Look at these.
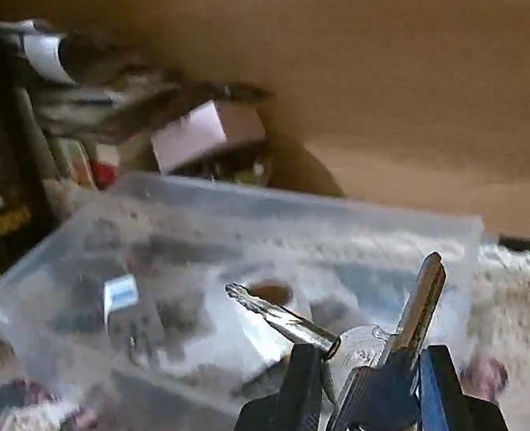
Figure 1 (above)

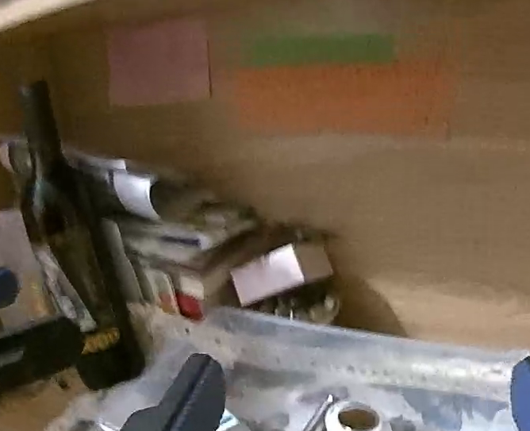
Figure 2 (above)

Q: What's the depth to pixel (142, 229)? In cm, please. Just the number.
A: 46.3
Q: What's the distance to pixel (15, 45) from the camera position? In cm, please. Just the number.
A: 50.1
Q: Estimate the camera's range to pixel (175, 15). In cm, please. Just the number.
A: 47.8
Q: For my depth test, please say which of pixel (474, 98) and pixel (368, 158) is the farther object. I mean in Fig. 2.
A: pixel (368, 158)
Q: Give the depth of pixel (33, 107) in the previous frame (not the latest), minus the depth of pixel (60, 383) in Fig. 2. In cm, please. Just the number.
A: -8.8
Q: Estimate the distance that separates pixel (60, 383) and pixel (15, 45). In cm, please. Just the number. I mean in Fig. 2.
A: 37.6
